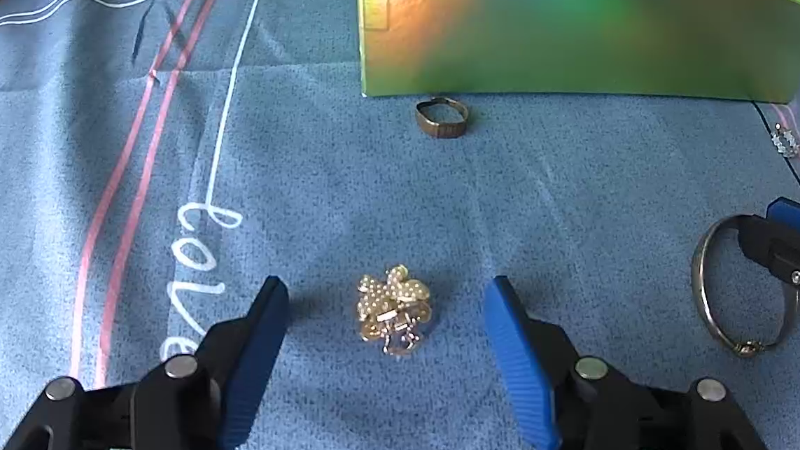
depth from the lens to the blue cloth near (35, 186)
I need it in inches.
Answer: That's 5.8 in.
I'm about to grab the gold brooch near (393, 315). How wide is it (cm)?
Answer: I'd say 2.2 cm.
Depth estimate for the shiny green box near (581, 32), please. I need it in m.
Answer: Estimated at 0.149 m.
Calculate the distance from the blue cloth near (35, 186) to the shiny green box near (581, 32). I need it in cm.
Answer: Roughly 24.3 cm in a straight line.
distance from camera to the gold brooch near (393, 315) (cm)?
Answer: About 11.7 cm.
